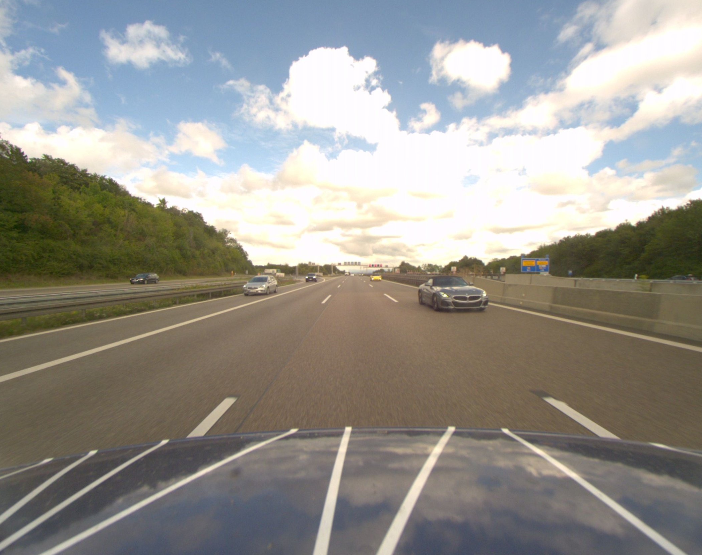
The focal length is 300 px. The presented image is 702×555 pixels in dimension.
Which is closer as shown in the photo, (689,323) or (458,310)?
(689,323)

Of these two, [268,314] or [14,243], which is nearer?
[268,314]

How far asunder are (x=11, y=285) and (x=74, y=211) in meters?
19.5

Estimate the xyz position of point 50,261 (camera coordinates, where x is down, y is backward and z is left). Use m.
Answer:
(-1.85, -35.74, 35.53)

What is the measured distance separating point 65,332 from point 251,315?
564 centimetres

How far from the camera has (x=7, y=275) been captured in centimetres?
3069

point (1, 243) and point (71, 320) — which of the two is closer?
point (71, 320)

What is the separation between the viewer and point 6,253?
30.4 m

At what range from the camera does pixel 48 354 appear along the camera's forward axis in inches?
266

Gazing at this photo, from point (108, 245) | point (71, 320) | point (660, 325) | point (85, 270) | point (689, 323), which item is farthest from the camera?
point (108, 245)

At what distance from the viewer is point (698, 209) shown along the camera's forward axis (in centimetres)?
5397

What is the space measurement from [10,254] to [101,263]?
44.2ft

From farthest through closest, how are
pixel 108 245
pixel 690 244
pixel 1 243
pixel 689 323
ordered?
pixel 690 244 → pixel 108 245 → pixel 1 243 → pixel 689 323

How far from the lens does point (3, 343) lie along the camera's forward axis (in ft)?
26.5

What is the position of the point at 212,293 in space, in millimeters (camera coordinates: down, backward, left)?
(1145, -21784, 9896)

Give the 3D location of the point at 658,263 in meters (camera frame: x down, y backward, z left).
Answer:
(-2.85, -61.19, -61.29)

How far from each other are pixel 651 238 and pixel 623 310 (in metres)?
80.8

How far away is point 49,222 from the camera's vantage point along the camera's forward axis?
1438 inches

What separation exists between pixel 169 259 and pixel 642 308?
72580 millimetres

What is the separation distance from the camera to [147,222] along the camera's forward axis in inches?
2591

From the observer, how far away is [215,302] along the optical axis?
18.2m

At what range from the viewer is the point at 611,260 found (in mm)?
78151

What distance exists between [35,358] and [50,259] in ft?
137
